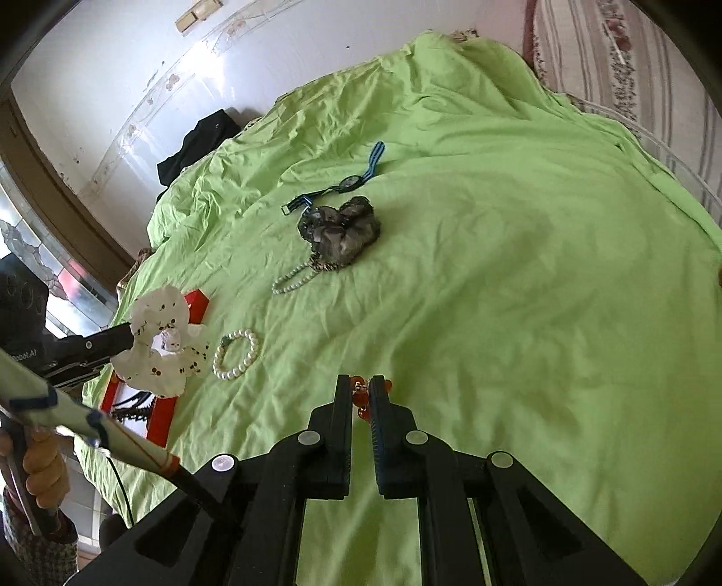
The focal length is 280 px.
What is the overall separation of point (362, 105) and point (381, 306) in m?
0.433

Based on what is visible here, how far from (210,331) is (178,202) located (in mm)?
538

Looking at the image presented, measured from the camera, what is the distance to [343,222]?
297mm

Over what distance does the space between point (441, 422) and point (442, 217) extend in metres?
0.215

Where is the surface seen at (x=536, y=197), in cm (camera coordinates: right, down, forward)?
(19.1, -12.1, 23.0)

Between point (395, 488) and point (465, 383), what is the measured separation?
0.409 ft

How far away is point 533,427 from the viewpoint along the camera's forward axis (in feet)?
0.419

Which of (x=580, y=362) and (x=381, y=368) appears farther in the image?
(x=381, y=368)

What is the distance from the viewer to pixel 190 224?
1.993 ft

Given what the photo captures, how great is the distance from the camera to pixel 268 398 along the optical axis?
0.242m

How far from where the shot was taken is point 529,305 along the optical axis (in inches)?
7.06

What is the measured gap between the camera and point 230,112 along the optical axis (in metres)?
0.672

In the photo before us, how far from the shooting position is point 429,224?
0.936 feet

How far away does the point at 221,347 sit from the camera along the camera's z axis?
1.058 ft

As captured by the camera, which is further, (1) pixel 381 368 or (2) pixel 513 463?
(1) pixel 381 368

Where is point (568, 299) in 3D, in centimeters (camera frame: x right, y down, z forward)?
(16.0, -0.9, 16.4)

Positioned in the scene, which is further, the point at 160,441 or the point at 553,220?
the point at 160,441
